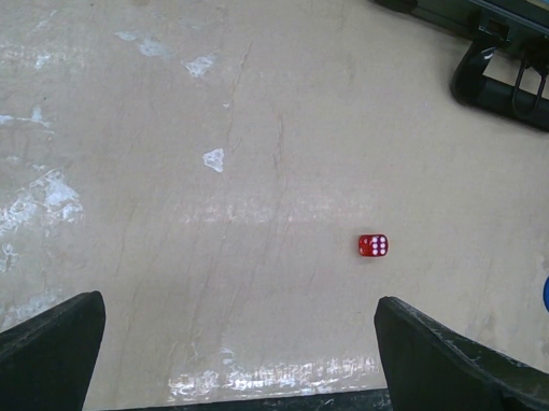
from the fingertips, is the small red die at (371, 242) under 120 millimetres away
no
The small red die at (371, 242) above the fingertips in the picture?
yes
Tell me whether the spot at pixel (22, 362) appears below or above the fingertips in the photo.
below
